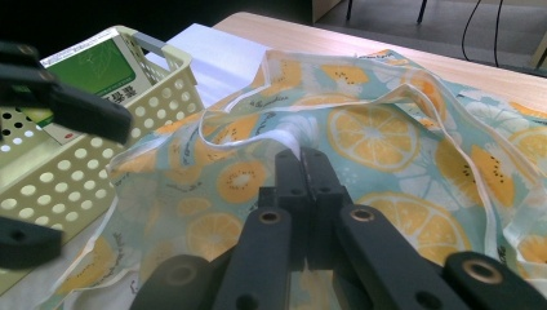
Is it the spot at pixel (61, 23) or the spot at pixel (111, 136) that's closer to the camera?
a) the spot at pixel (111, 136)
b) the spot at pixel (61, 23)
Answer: a
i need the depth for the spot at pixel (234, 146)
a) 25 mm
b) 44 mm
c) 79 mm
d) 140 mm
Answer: d
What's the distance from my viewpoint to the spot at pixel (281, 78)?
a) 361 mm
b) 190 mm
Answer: b
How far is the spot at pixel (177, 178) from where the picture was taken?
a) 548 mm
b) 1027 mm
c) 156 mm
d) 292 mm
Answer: c
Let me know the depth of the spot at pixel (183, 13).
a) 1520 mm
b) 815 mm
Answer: b
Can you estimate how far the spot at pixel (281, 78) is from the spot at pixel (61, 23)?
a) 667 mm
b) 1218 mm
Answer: a
